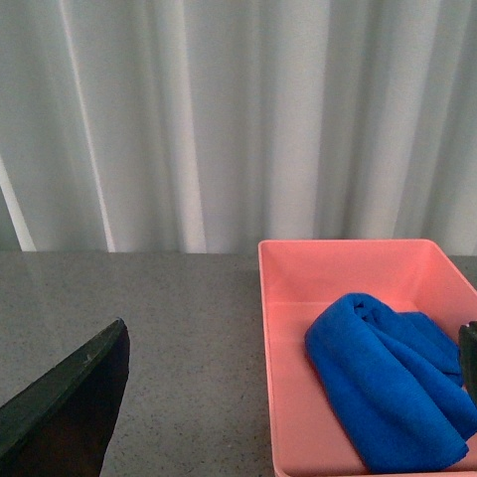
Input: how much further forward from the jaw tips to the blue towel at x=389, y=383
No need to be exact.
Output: The fingertips would draw level with the blue towel at x=389, y=383 after a forward move of 17 centimetres.
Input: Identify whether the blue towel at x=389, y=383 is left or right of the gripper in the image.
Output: Relative to the gripper, the blue towel at x=389, y=383 is on the right.
